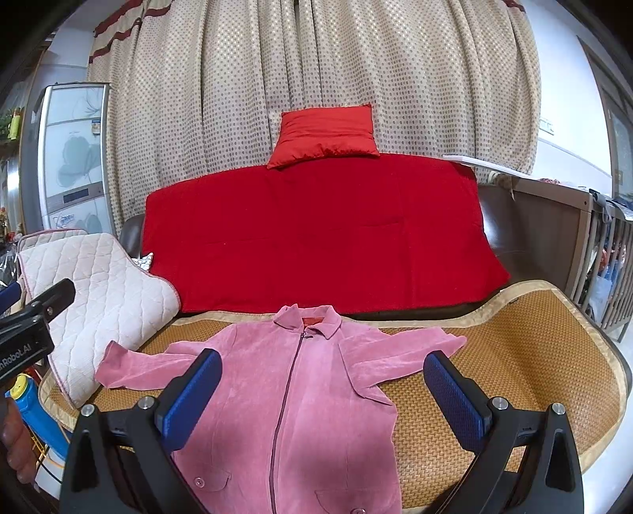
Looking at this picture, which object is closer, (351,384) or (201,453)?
(201,453)

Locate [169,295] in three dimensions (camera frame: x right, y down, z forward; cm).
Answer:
(-51.5, 6.4, 71.6)

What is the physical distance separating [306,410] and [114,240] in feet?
3.592

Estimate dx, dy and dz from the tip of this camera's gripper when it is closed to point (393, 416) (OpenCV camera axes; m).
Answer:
(0.124, 0.201, 0.226)

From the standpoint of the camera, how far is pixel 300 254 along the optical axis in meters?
0.776

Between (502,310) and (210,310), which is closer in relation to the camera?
(502,310)

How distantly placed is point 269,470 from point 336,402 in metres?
0.177

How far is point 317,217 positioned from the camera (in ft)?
2.568

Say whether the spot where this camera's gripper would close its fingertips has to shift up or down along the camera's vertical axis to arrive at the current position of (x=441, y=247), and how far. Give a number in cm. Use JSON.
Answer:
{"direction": "up", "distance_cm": 13.3}

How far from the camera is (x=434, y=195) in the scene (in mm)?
751

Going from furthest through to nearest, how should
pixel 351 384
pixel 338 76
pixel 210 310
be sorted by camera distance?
pixel 338 76 → pixel 210 310 → pixel 351 384

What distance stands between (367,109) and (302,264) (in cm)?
79.7

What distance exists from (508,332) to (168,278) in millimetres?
1137

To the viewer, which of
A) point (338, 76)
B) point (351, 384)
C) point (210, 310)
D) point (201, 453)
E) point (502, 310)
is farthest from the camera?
point (338, 76)

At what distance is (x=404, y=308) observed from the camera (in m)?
0.683

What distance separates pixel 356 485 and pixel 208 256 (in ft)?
2.655

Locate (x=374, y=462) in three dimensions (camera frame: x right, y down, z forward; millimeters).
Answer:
(83, 284, 287)

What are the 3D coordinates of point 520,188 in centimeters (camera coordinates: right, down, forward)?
(88.0, -39.0, 74.5)

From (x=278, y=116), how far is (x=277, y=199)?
51.3 cm

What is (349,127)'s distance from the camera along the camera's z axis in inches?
33.79

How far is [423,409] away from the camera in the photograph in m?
0.374

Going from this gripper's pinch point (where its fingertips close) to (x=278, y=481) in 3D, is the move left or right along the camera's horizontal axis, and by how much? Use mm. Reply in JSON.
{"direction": "left", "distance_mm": 65}

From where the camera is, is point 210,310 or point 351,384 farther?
point 210,310

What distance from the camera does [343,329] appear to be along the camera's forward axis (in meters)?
0.609

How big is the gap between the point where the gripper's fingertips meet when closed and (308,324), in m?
0.505

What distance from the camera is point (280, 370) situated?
19.44 inches

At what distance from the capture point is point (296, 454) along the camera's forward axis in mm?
310
